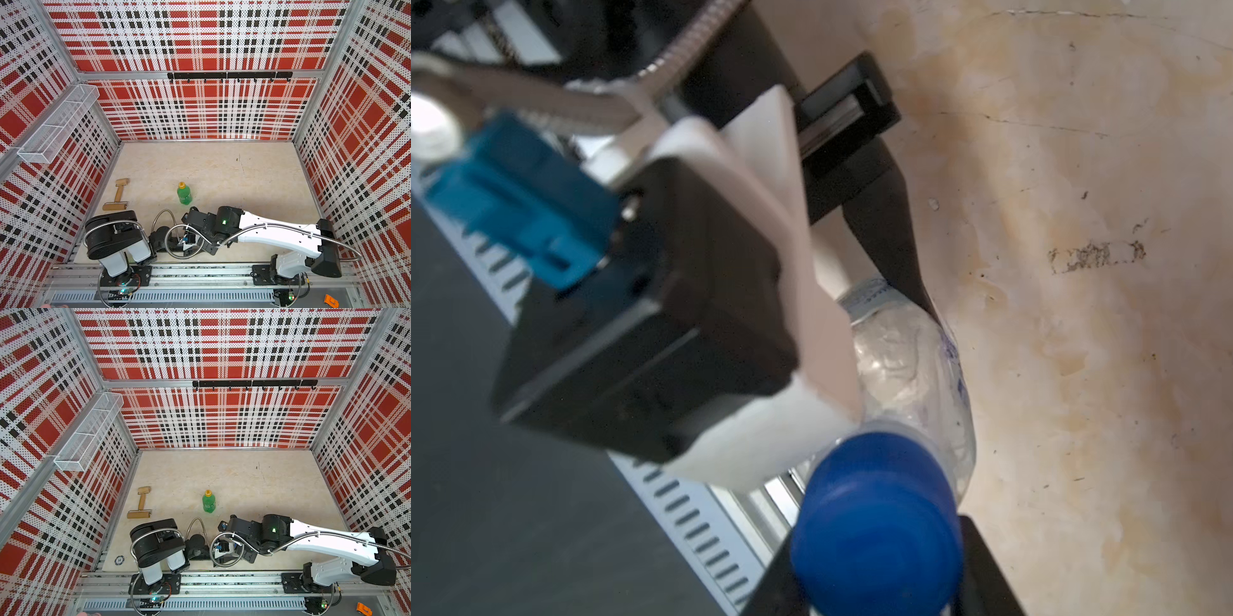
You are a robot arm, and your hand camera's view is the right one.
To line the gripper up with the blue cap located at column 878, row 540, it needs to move 0.1 centimeters to the left.
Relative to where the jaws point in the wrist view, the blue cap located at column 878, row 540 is 2.3 centimeters up.
